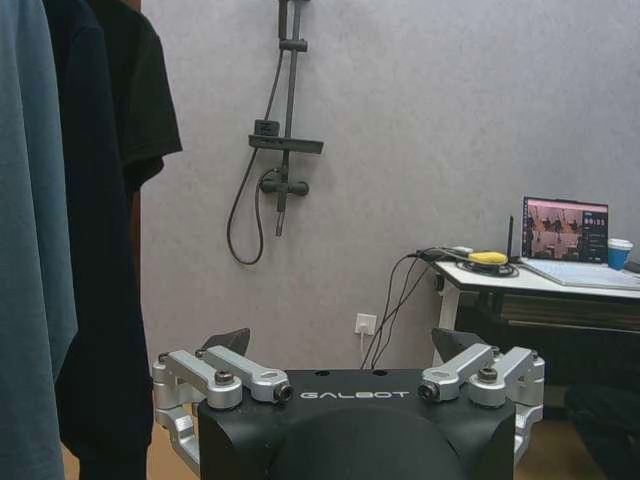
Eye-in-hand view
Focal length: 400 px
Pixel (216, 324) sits 166.8 centimetres from the camera.
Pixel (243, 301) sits 165.2 centimetres from the camera.
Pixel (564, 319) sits 119.1 centimetres from the camera.
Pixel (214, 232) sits 159.9 centimetres from the camera.
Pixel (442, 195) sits 158.7 centimetres from the camera.
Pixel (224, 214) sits 158.6 centimetres from the camera.
